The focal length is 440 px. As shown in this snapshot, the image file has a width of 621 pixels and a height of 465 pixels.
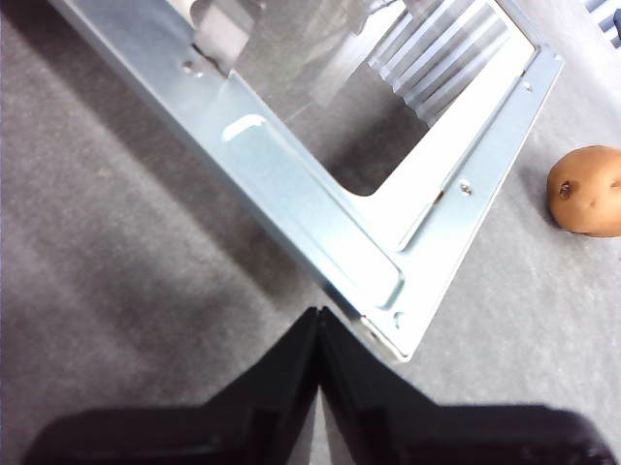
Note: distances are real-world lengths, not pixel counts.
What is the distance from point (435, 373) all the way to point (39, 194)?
17.0 cm

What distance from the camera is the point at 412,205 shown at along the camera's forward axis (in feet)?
0.53

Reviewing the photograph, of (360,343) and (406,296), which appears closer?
(360,343)

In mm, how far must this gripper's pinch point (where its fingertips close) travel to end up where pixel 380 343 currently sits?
19

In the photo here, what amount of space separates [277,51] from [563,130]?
29.9 cm

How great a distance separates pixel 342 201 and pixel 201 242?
55mm

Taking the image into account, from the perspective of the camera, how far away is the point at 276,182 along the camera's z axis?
0.13 metres

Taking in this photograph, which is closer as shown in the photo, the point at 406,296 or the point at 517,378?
the point at 406,296

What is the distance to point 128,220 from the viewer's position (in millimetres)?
150

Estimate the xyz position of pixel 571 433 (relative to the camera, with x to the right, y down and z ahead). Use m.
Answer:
(0.030, 0.024, 0.052)

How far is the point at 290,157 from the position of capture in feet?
0.45

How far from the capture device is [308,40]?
23.9 cm

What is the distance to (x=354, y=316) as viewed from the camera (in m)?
0.13

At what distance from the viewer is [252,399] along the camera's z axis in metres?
0.08

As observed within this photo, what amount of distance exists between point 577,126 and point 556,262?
19.3 centimetres

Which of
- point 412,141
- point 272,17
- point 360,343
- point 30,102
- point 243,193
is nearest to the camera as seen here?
point 360,343

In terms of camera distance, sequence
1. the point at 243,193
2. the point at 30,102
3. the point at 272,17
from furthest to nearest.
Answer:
the point at 272,17
the point at 30,102
the point at 243,193

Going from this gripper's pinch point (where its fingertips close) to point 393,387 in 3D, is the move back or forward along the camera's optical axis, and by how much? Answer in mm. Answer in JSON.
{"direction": "back", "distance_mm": 39}

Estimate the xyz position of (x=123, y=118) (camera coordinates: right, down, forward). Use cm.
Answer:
(-7.1, -4.2, 16.3)

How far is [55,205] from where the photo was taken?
0.14 m

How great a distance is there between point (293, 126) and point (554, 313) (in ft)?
0.65

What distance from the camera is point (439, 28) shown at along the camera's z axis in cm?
30.1

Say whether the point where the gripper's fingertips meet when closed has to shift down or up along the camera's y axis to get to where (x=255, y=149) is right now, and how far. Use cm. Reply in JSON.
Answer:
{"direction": "up", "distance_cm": 5.5}

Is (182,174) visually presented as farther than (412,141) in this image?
No

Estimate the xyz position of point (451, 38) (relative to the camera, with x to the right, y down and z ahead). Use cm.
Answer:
(9.0, -13.1, 29.8)

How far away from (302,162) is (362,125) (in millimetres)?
108

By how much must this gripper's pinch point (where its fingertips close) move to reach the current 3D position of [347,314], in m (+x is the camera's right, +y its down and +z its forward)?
(0.008, -0.005, 0.008)
